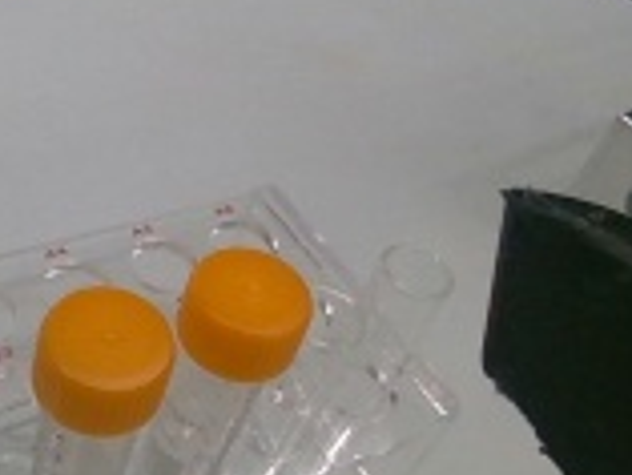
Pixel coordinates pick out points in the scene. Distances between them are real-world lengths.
The distance separating the spot at (x=545, y=336) and the spot at (x=545, y=74) is roughly 41 centimetres.
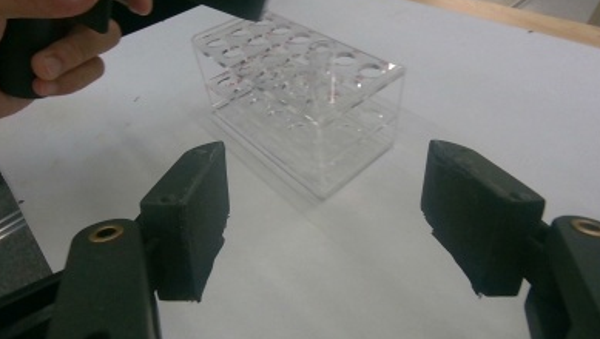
The distance separating the spot at (x=304, y=304) and the spot at (x=394, y=10) is roughly 40 centimetres.
